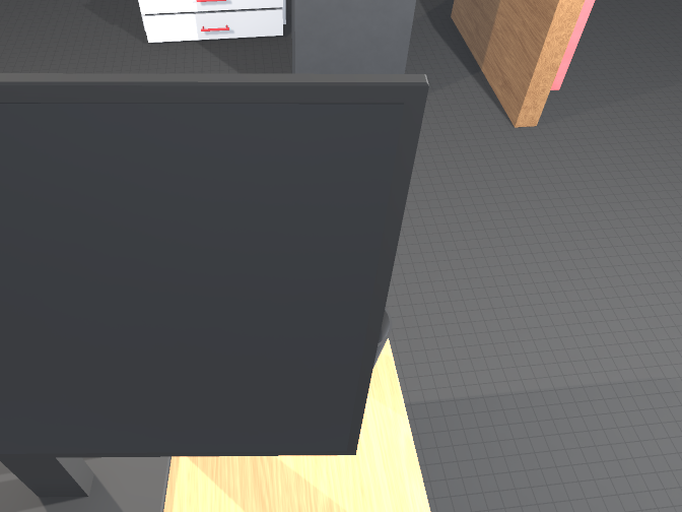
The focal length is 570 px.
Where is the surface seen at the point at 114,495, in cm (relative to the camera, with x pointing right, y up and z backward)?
(-24.9, -26.3, -60.7)

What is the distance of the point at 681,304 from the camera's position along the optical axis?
170.5 cm

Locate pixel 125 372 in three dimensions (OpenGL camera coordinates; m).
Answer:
(-0.150, -0.081, -0.385)

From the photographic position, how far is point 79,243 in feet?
0.932

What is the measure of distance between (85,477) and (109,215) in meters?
0.446

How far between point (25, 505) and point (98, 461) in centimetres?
8.3

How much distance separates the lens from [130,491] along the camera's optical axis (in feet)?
2.005

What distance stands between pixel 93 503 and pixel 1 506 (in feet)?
0.325

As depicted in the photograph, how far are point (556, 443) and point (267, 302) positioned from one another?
50.48 inches

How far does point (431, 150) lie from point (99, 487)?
68.43 inches

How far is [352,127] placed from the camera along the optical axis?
0.786 feet

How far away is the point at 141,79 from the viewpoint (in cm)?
21.9

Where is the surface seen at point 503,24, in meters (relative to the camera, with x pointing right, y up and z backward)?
(0.631, 0.898, -2.241)

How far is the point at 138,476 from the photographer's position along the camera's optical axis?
24.48 inches

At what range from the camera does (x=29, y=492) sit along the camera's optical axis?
60.3 centimetres

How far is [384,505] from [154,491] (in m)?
0.254

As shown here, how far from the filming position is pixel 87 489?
60.1cm

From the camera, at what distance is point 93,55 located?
7.974 feet
